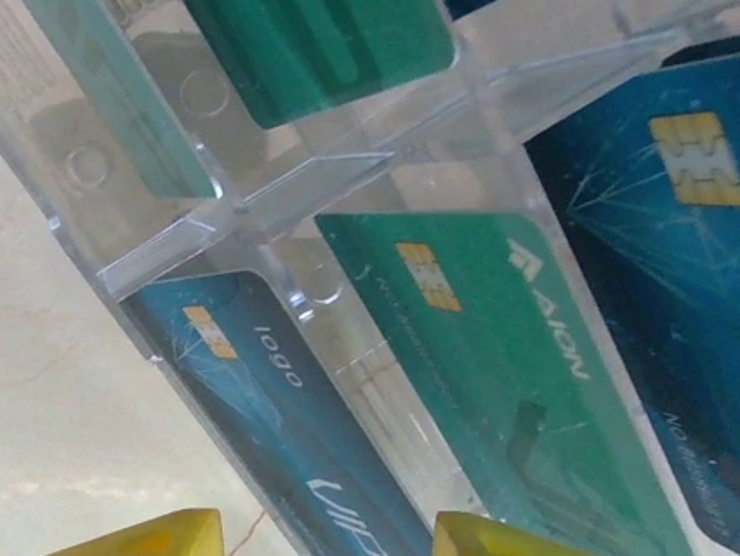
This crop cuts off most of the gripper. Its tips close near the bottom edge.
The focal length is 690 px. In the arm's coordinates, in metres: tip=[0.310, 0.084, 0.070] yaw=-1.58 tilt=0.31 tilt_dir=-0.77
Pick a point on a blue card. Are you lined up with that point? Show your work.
Blue card: pixel (223, 329)
Where the gripper would land: (291, 439)
Offset right in the image ~ -0.012 m
Offset up in the image ~ 0.023 m
Image right, in the arm's axes = (cos(yaw), sin(yaw)) = (cos(-1.58), sin(-1.58)) = (-0.009, -1.000)
Image up, in the arm's axes = (-sin(yaw), cos(yaw)) = (1.000, -0.009)
Move = offset right * image right + offset up * image up = -0.012 * (-0.009, -1.000) + 0.023 * (1.000, -0.009) = (0.023, 0.012) m
Target = tip + move = (0.310, 0.084) + (0.023, 0.012) = (0.333, 0.096) m
Distance to move = sqrt(0.023**2 + 0.012**2) = 0.026 m
Lined up (within 0.02 m)? 0.026 >= 0.02, so no
